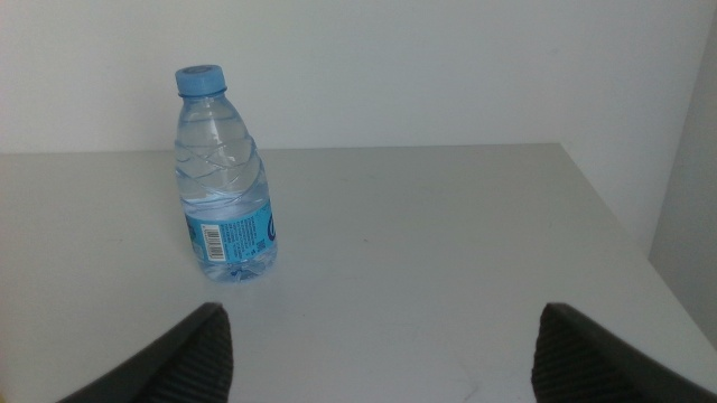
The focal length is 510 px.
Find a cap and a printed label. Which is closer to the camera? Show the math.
Cap: at (199, 78), depth ≈ 33.4 cm
Printed label: at (230, 241), depth ≈ 38.5 cm
Depths: 33.4 < 38.5
Closer to the camera: cap
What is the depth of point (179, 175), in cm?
37.3
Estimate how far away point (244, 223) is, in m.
0.38
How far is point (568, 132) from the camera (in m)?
0.62
